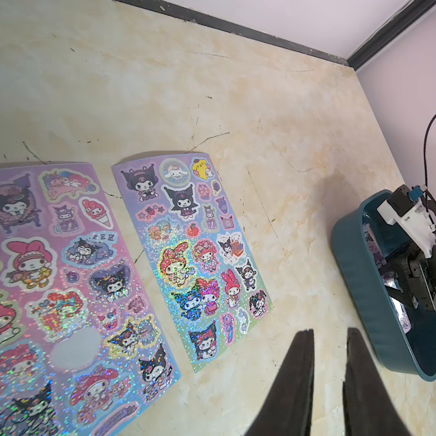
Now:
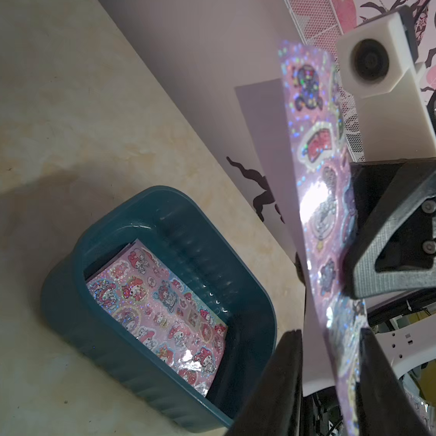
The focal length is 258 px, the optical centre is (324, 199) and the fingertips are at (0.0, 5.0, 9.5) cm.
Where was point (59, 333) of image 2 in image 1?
[334, 257]
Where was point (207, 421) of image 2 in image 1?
[402, 358]
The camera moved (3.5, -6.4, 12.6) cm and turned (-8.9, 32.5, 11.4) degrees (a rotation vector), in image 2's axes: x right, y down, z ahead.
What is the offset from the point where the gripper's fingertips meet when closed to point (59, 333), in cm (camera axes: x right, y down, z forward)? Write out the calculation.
In image 1: (334, 257)
Lens distortion: small
Without the rotation = (334, 257) rotated by (8.9, -32.5, -11.4) degrees = (185, 233)
Disparity in x = 185 − 59 = 126 px
Pixels from centre = 185 − 324 = -139 px
Depth = (focal length × move right − pixels from centre × move ahead) / disparity = (258 × 3.5 − (-139) × 12.6) / 126 = (903 − (-1751.4)) / 126 = 2654.4 / 126 = 21.1 cm
Right of the camera ≈ -21.7 cm
Down from the camera ≈ 10.3 cm
From the fingertips = (right, down, depth) − fingertips = (-21.7, 10.3, 21.1) − (0.0, 5.0, 9.5) = (-21.7, 5.3, 11.6) cm
Would the fingertips close on that exact spot? no
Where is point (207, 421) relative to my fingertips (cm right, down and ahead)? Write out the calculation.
In image 1: (402, 358)
Lens distortion: small
Without the rotation = (402, 358) rotated by (8.9, -32.5, -11.4) degrees = (276, 300)
Disparity in y = 300 − 421 = -121 px
Pixels from centre = 300 − 199 = 101 px
Depth = (focal length × move down − pixels from centre × move ahead) / disparity = (258 × (-6.4) − 101 × 12.6) / (-121) = (-1651.2 − 1272.6) / (-121) = -2923.8 / (-121) = 24.2 cm
Right of the camera ≈ -11.0 cm
Down from the camera ≈ 19.6 cm
From the fingertips = (right, down, depth) − fingertips = (-11.0, 19.6, 24.2) − (0.0, 5.0, 9.5) = (-11.0, 14.6, 14.7) cm
Would the fingertips close on that exact spot? no
